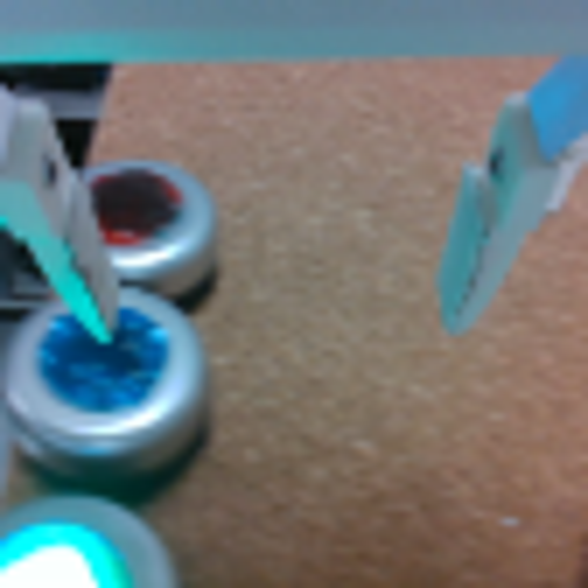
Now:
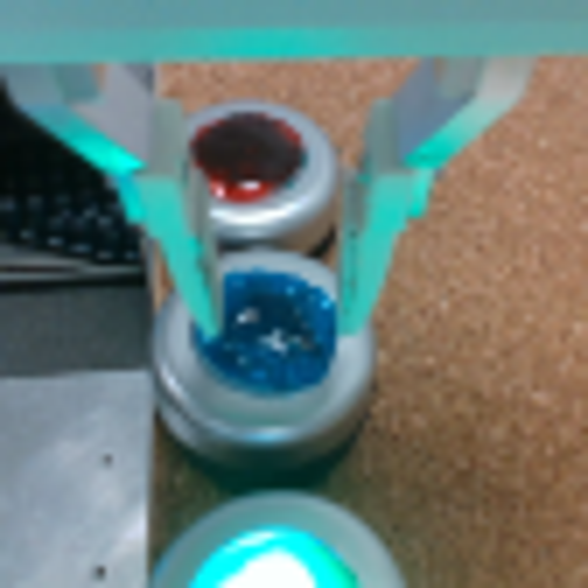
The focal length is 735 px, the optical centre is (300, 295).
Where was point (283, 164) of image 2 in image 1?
[158, 216]
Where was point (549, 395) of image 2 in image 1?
[375, 445]
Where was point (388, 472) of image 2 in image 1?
[212, 497]
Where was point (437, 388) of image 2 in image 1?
[275, 428]
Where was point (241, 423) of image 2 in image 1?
[63, 434]
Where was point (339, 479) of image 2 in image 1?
[166, 499]
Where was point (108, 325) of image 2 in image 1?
hidden
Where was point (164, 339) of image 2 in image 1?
[13, 355]
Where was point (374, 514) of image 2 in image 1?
[190, 533]
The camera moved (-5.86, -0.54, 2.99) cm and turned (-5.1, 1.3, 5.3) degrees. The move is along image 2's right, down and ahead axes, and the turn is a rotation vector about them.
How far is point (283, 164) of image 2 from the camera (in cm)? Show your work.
Match in image 1: (158, 216)
Lens distortion: small
Corrected for the turn = (158, 216) rotated by (5.1, -1.3, -5.3) degrees = (129, 163)
Parallax in x = 129 − 283 = -154 px
Pixels from centre = 129 − 300 = -171 px
Depth = (focal length × move right − pixels from centre × move ahead) / parallax = (735 × (-5.86) − (-171) × 2.99) / (-154) = (-4307.1 − (-511.29)) / (-154) = -3795.81 / (-154) = 24.6 cm
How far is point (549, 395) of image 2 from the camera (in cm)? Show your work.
Match in image 1: (375, 445)
Lens distortion: small
Corrected for the turn = (375, 445) rotated by (5.1, -1.3, -5.3) degrees = (368, 371)
Parallax in x = 368 − 549 = -181 px
Pixels from centre = 368 − 300 = 68 px
Depth = (focal length × move right − pixels from centre × move ahead) / parallax = (735 × (-5.86) − 68 × 2.99) / (-181) = (-4307.1 − 203.32) / (-181) = -4510.42 / (-181) = 24.9 cm
